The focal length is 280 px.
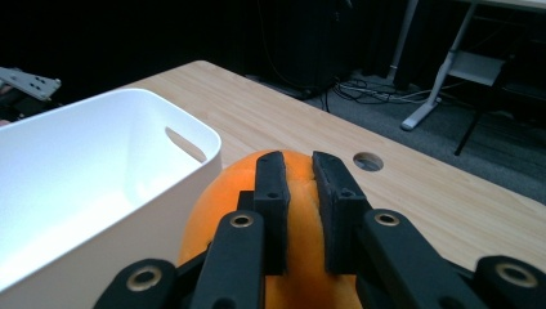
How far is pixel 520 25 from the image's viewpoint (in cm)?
153.3

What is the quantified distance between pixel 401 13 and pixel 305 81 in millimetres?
851

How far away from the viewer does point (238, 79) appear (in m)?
0.692

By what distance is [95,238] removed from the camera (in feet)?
0.589

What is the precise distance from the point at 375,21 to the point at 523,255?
207.6 cm

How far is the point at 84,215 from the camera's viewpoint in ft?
1.145

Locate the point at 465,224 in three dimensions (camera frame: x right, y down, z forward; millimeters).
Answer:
(259, 95, 372)

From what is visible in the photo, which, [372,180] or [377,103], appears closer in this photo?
[372,180]

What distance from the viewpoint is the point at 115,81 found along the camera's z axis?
4.549ft

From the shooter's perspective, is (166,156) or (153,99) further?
(166,156)

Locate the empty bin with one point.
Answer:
(195,151)

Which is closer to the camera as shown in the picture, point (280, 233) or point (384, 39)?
point (280, 233)

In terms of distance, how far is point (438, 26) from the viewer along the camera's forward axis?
5.993ft

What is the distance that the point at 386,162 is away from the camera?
0.466 meters

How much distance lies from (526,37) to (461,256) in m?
1.545

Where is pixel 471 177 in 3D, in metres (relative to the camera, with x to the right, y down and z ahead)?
(0.318, 0.036, 0.443)

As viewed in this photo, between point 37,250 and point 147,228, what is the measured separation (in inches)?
8.32

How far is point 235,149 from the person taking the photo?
1.580 ft
